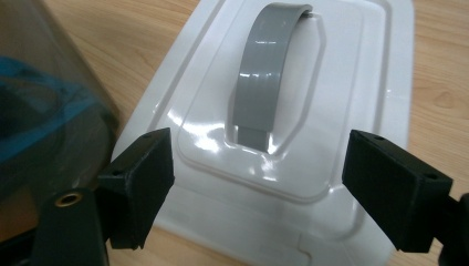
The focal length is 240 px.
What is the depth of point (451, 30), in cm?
19.0
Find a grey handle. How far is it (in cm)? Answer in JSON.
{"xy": [262, 61], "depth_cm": 13.2}
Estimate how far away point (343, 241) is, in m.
0.13
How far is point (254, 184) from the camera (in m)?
0.14
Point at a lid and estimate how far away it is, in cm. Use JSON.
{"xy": [261, 203], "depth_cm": 14.0}
